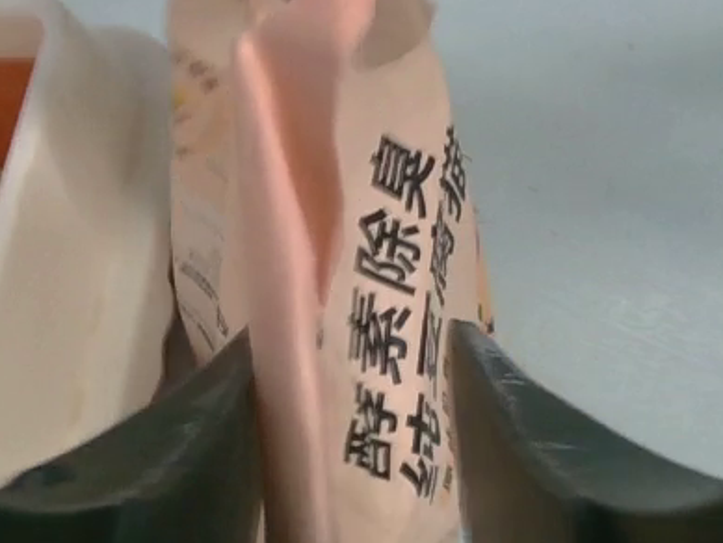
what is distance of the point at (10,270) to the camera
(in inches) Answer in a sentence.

The point at (10,270) lies at roughly 11.0 in from the camera.

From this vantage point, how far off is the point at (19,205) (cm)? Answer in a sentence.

The point at (19,205) sits 28.2 cm from the camera.

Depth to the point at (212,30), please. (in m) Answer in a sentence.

The point at (212,30) is at a depth of 0.255 m.

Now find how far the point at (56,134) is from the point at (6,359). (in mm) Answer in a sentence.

The point at (6,359) and the point at (56,134) sit about 93 mm from each other.

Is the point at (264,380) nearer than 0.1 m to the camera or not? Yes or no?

No

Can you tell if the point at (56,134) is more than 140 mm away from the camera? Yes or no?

Yes

